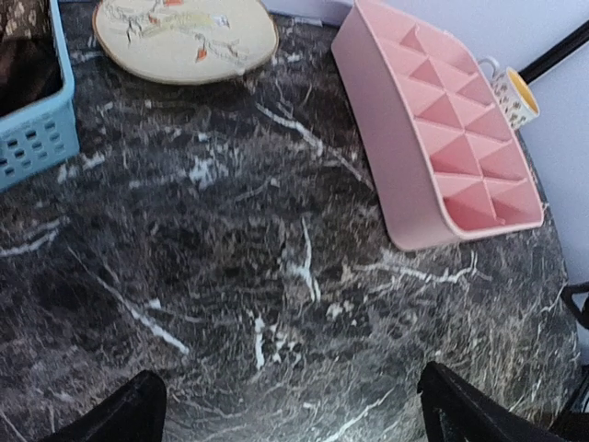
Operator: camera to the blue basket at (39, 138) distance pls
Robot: 6.4 inches.
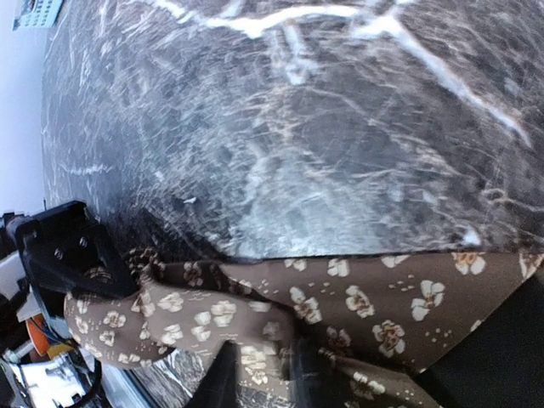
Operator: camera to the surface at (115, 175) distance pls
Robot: 7.6 inches.
